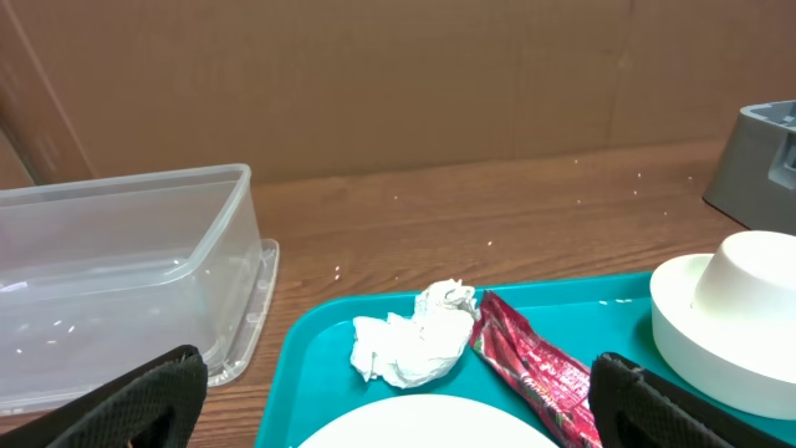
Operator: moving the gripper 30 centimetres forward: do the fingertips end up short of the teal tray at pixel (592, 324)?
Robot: nope
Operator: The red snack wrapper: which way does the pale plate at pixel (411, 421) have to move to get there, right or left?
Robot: right
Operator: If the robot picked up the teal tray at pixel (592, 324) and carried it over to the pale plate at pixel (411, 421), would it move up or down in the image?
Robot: down
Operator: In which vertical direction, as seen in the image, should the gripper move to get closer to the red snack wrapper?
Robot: down
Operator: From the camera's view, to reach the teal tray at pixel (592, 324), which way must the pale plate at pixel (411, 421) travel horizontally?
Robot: right
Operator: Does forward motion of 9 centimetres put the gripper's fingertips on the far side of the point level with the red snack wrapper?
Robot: nope
